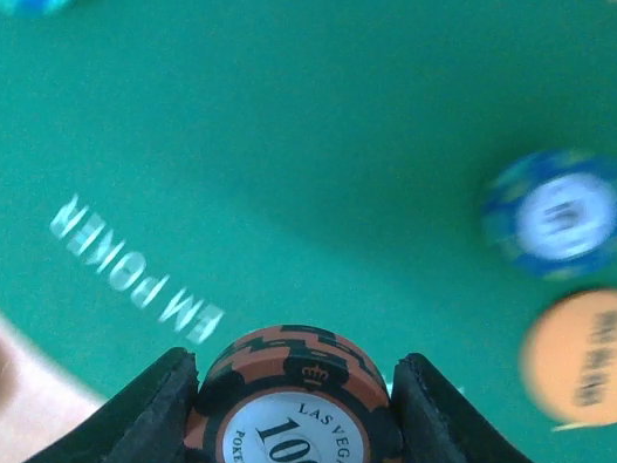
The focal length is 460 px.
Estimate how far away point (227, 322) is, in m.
0.17
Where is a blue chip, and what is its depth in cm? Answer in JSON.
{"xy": [562, 206], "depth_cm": 14.6}
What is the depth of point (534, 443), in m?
0.17
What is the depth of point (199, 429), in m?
0.08
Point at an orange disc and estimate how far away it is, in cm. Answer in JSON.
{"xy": [595, 351], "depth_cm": 16.2}
